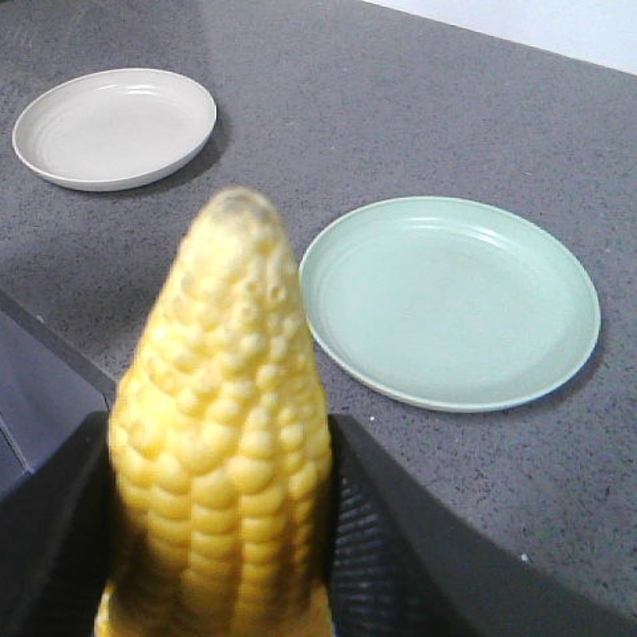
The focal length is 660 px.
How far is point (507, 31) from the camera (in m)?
0.749
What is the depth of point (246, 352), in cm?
9.0
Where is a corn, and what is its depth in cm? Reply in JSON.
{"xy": [219, 438], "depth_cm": 9.1}
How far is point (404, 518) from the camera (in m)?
0.083
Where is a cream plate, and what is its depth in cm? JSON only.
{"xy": [446, 301], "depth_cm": 47.3}
